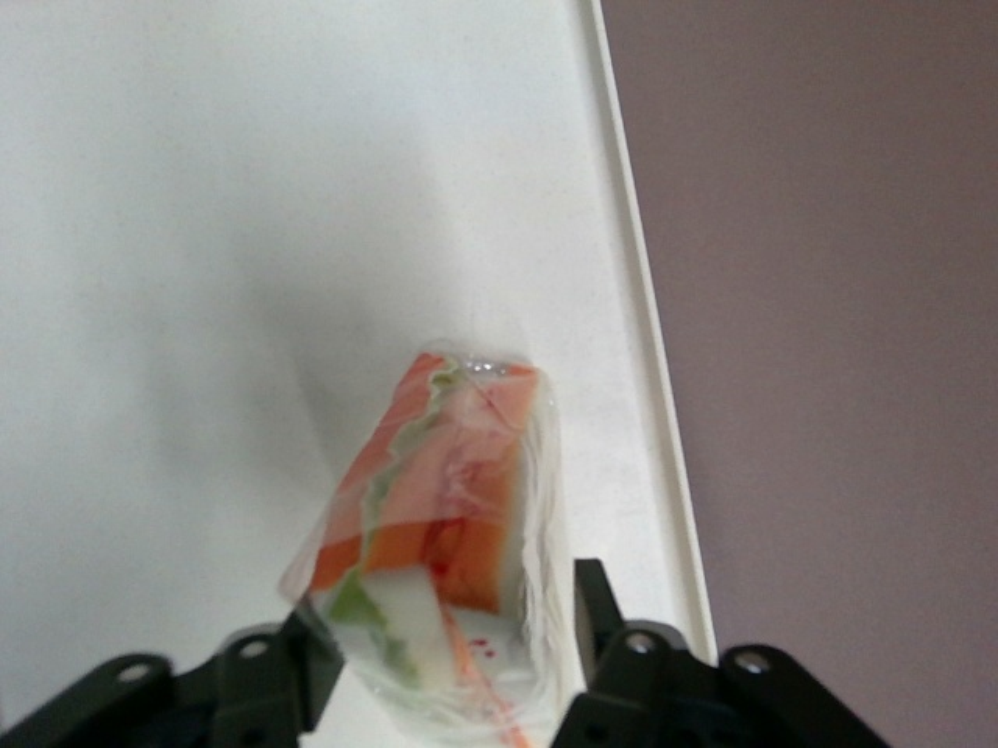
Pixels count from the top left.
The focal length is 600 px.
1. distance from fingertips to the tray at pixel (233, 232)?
About 14.9 centimetres
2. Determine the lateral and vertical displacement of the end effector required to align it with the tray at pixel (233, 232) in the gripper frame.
Left: 8.9 centimetres and up: 9.6 centimetres
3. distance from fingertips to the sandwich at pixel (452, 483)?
About 3.7 centimetres
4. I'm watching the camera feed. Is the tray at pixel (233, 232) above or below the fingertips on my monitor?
Above
